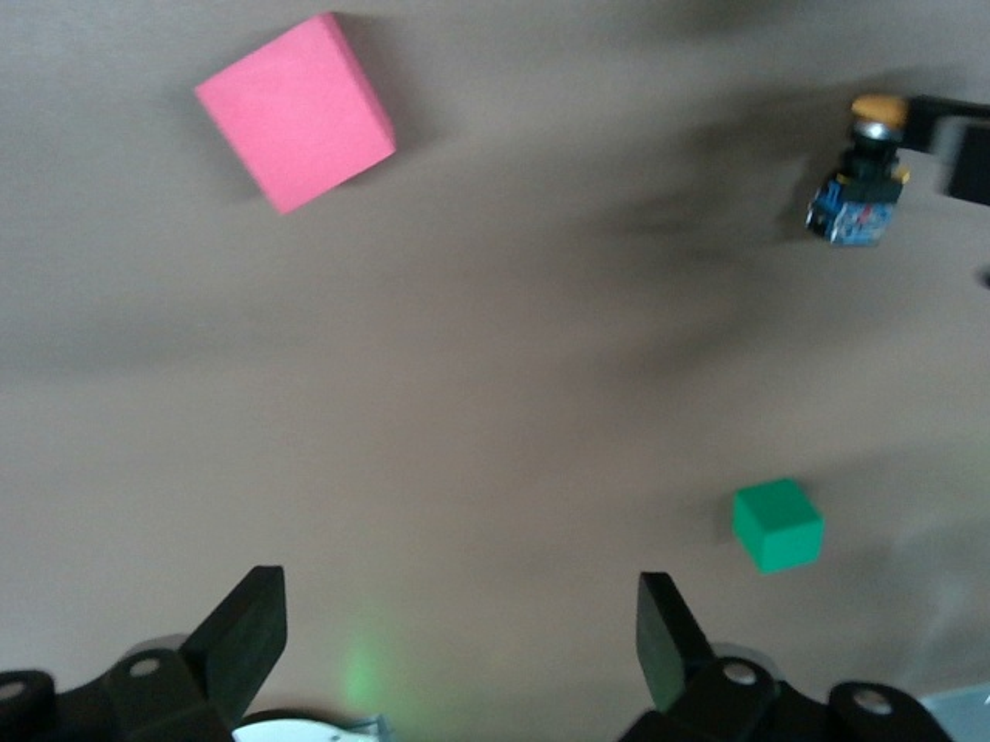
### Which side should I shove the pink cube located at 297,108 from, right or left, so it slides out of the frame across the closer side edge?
Right

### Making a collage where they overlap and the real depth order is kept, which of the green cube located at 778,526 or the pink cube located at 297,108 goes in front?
The pink cube

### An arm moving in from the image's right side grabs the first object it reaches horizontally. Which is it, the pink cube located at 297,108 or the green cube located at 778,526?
The green cube

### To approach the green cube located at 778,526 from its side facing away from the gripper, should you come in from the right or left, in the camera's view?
Right

